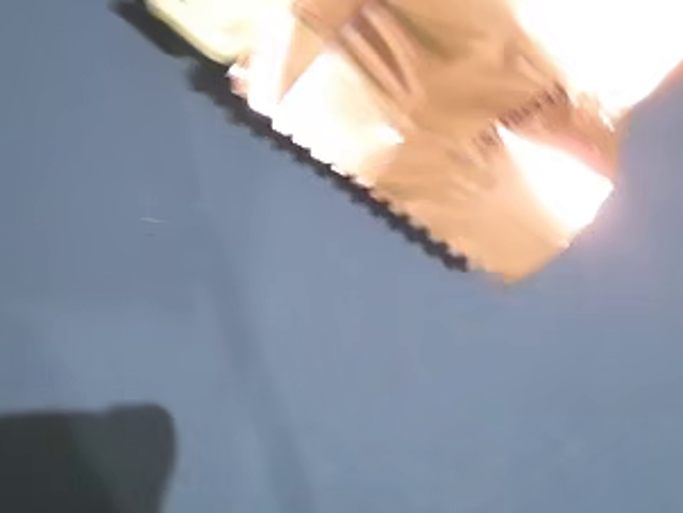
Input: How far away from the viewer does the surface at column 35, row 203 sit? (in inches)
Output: Maybe 5.1 in.
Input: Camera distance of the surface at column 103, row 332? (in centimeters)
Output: It's 13.3 cm away.
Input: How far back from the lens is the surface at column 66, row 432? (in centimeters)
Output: I'd estimate 13.1 cm.
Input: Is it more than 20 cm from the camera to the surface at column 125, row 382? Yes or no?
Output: No
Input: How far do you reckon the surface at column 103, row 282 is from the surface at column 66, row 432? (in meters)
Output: It's about 0.027 m.
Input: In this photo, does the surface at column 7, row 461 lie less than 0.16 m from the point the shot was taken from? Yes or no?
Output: Yes
